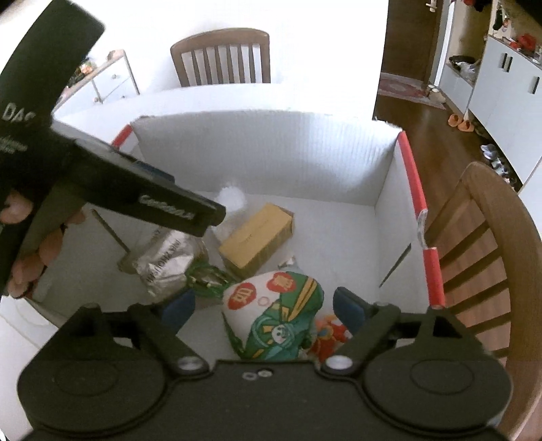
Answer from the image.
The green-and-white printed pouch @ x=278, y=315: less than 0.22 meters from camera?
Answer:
yes
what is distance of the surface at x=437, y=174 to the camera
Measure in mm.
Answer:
Close to 1329 millimeters.
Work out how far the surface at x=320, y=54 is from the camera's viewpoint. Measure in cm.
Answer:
It's 93.6 centimeters away.
